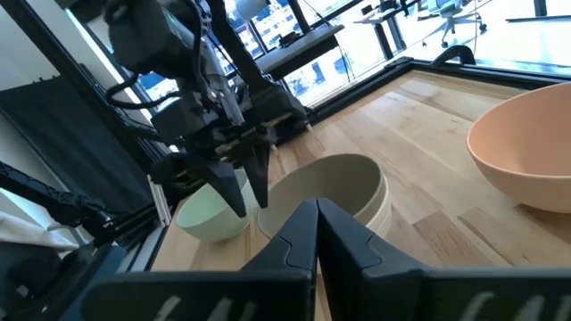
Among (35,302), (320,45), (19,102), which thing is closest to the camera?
(320,45)

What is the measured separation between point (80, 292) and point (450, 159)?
5.685 feet

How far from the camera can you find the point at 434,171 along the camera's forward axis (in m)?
0.400

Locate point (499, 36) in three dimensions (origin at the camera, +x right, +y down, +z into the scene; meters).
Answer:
(2.172, -1.311, 2.992)

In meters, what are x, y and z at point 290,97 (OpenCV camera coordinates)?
(-0.001, -0.070, 0.316)

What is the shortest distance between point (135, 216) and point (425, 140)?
82.9 cm

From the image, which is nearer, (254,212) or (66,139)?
(254,212)

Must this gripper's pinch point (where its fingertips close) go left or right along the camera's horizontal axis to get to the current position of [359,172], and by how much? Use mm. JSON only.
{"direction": "right", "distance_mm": 70}

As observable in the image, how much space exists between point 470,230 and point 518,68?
36.3 cm

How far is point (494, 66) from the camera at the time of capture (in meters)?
0.537

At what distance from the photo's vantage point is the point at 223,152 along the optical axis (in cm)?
30.4

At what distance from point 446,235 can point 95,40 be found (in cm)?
396.1

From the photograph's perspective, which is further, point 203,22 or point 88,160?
point 88,160

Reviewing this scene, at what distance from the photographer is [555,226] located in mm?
254

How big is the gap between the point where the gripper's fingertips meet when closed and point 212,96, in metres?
0.199

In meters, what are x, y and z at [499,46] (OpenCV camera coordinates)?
(2.043, -1.127, 2.814)

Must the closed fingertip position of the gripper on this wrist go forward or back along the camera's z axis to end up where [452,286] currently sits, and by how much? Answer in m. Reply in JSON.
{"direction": "back", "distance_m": 0.075}

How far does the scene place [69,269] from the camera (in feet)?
5.274

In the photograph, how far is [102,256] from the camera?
1.580 meters

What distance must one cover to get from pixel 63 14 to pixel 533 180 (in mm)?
4104

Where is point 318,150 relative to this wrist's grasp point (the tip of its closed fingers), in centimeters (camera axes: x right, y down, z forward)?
(5.1, -4.3, 53.9)

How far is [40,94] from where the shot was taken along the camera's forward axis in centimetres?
266.0

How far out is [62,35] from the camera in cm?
299.0

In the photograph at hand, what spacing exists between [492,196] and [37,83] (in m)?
3.585

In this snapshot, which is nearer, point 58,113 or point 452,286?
point 452,286

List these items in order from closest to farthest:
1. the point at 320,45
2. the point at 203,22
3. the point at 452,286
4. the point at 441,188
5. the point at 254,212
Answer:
the point at 452,286 < the point at 203,22 < the point at 441,188 < the point at 254,212 < the point at 320,45

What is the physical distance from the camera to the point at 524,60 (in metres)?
2.391
